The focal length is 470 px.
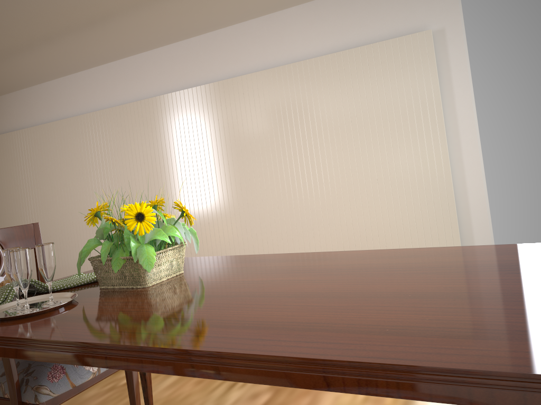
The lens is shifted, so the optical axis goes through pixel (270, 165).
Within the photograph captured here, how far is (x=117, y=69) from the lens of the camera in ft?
16.6

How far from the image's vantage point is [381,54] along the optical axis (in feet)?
12.1

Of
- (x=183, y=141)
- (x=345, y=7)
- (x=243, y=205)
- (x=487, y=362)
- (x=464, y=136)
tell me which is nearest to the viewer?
(x=487, y=362)

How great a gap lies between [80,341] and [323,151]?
3.26 m

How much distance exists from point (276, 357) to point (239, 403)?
1.70 metres

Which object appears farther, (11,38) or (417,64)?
(11,38)

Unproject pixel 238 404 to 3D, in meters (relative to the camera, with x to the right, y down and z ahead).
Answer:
(-0.15, 1.08, 2.10)

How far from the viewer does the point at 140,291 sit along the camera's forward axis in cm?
116

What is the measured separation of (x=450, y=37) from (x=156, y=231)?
3067mm

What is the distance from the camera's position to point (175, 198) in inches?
184

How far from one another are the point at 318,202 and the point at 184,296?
9.84ft

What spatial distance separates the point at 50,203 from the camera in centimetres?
552

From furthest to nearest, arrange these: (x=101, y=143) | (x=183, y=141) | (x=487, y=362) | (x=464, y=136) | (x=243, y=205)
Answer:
1. (x=101, y=143)
2. (x=183, y=141)
3. (x=243, y=205)
4. (x=464, y=136)
5. (x=487, y=362)

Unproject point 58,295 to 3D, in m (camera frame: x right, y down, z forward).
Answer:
(-0.55, 0.34, 1.21)

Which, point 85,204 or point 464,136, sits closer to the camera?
point 464,136

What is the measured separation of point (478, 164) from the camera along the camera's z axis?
137 inches

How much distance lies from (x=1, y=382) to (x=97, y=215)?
0.50 metres

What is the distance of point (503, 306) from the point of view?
0.72 metres

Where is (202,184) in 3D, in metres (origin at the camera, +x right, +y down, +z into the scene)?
(-0.66, 0.19, 4.52)

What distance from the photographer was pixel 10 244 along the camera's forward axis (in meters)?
1.57

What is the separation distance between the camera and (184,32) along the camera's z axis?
4.41 meters

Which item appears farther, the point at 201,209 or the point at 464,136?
the point at 201,209

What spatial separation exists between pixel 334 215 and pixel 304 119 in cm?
86
